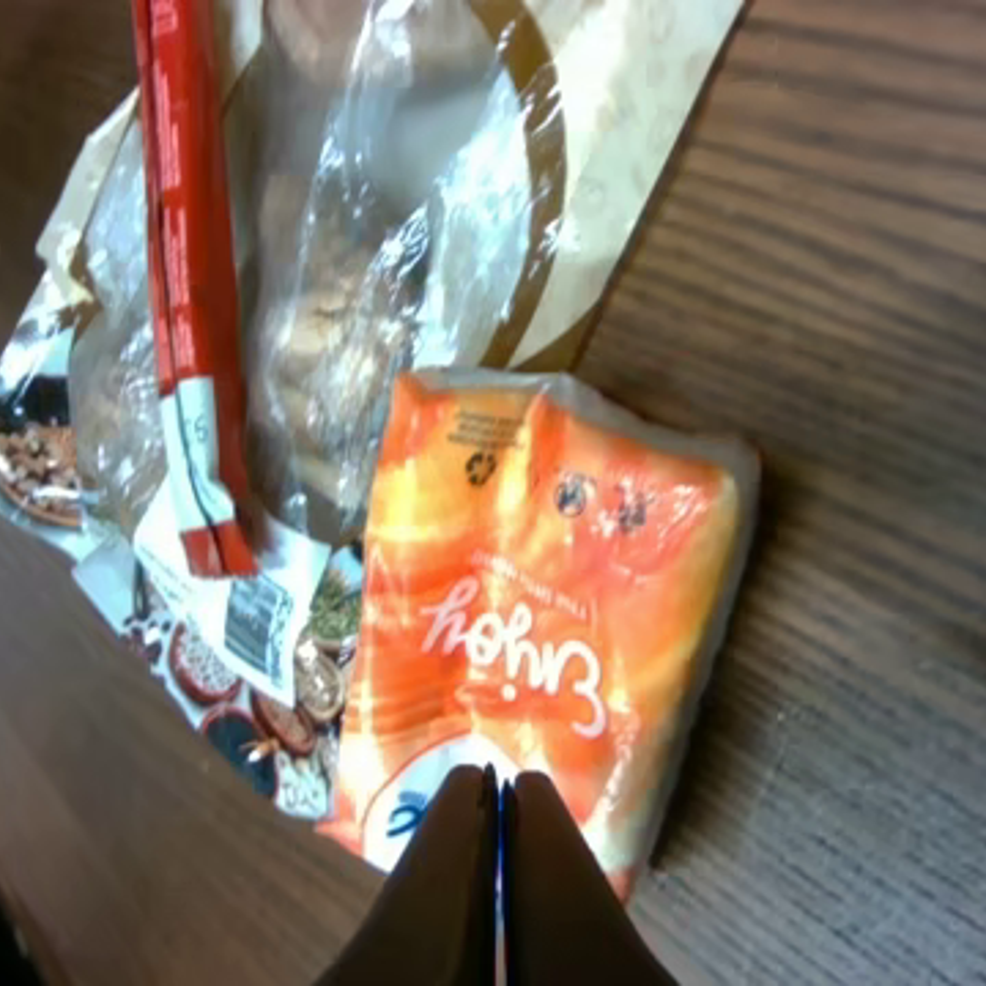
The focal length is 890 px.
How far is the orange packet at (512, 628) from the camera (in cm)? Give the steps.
Real size ≈ 4.6 cm
Edges: (365, 606), (709, 658)
Size in pixels = √((709 - 365)² + (658 - 606)²) = 348 px
Distance = focal length · real size / size in pixels = 890 · 4.6 / 348 = 11.8 cm
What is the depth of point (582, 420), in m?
0.114
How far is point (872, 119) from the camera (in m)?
0.112
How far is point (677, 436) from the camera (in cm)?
11.5
